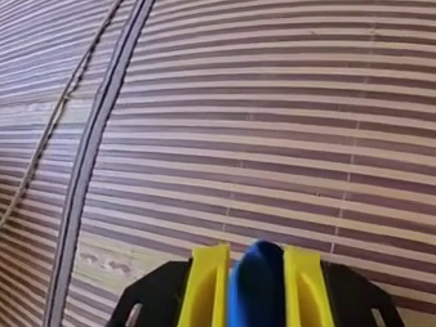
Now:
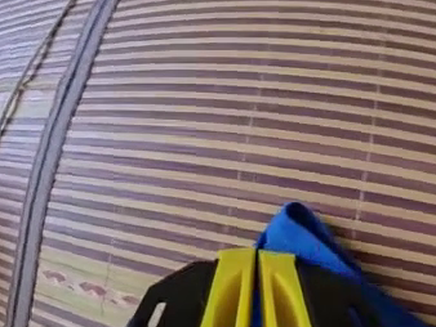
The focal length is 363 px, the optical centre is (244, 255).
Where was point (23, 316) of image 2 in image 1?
[62, 293]
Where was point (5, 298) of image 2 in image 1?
[48, 277]
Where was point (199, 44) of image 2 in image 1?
[211, 52]
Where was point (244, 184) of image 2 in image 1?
[246, 171]
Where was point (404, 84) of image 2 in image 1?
[391, 73]
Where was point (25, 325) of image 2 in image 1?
[63, 300]
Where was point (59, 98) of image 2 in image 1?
[97, 105]
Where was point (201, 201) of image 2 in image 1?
[211, 188]
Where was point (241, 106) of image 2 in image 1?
[246, 104]
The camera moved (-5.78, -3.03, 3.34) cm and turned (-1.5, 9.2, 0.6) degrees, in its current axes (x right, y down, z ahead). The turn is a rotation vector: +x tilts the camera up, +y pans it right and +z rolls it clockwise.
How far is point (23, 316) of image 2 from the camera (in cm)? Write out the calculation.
Same point in image 1: (62, 293)
Lens distortion: too large to triangulate
Depth ≈ 39.4 cm
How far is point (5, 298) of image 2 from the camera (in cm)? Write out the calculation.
Same point in image 1: (48, 277)
Lens distortion: too large to triangulate
Depth ≈ 40.3 cm
